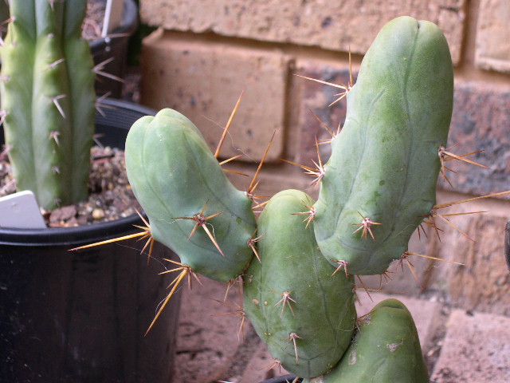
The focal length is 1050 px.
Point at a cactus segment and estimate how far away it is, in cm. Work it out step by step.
Location: (388, 148)
Endpoints: (352, 273), (424, 21)
Span in the image = sqrt((424 - 352)^2 + (273 - 21)^2) = 262 px
Real span: about 13.0 cm
Depth = focal length * real span / span in the image = 1050 * 13.0 / 262 = 52.1 cm
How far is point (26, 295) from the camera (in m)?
0.77
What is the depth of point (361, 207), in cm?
53.1
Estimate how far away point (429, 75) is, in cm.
51.3
